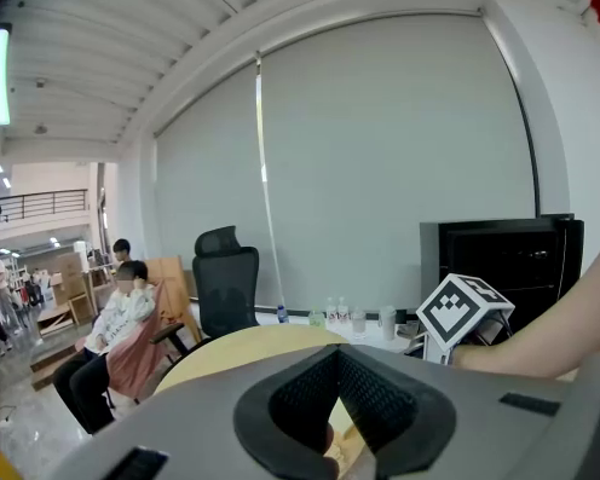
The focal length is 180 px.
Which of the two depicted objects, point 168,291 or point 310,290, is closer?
point 310,290

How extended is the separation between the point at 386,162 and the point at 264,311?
54.64 inches

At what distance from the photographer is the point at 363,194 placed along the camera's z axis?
3.281 ft

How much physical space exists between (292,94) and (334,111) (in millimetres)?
366

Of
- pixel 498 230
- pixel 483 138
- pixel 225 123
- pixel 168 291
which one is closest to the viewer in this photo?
pixel 498 230

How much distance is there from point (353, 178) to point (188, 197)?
1617 millimetres

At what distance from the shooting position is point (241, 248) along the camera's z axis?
1.13 metres

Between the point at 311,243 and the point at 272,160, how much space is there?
0.64 m

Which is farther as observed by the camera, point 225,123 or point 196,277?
point 225,123

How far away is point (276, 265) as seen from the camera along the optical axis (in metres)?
1.33

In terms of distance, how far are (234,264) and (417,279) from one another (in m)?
1.11

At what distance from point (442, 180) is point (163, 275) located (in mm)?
2434

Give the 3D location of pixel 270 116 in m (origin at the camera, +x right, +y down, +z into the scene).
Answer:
(-0.238, -0.893, 1.224)

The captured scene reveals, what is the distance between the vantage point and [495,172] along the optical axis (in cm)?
63.9

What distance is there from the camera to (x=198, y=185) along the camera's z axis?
1.65m

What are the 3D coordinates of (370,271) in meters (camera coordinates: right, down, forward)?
(0.421, 0.187, 1.026)

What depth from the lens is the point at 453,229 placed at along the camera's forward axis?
0.34 metres

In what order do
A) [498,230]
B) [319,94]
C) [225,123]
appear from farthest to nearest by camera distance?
1. [225,123]
2. [319,94]
3. [498,230]

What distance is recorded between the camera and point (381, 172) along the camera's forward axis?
938 mm

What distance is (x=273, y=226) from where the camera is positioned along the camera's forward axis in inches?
51.20

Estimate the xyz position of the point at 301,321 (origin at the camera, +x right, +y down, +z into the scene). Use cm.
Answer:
(0.1, 57.1, 122.1)

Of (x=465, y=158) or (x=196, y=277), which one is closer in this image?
(x=465, y=158)

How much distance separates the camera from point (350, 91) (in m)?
0.96
